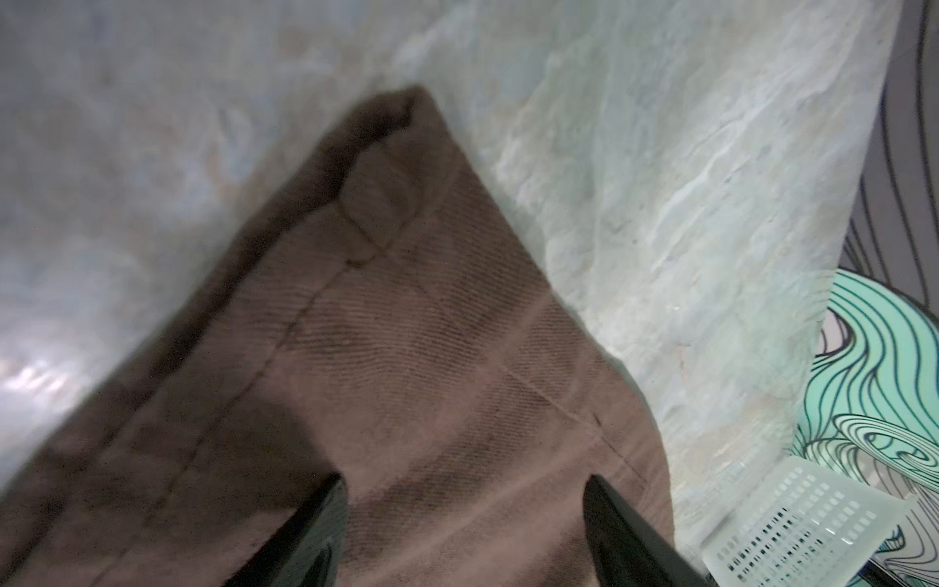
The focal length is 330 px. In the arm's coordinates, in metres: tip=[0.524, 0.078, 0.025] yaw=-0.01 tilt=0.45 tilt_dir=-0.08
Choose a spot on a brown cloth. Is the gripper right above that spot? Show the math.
Brown cloth: pixel (376, 349)
Spot straight below the gripper: (439, 448)
Gap right in the image ≈ -0.015 m
Gap up in the image ≈ 0.042 m
Image right, in the arm's axes = (cos(yaw), sin(yaw)) = (cos(-0.01), sin(-0.01)) = (1.000, -0.010)
Image up, in the arm's axes = (-sin(yaw), cos(yaw)) = (0.010, 1.000)
Move = gap right * image right + gap up * image up = -0.015 * (1.000, -0.010) + 0.042 * (0.010, 1.000) = (-0.015, 0.042) m
Goal = tip + move = (0.524, 0.078) + (-0.015, 0.042) = (0.509, 0.120) m
Length of the move = sqrt((-0.015)^2 + 0.042^2) = 0.045 m
Lined up (within 0.02 m)? 0.045 >= 0.02, so no
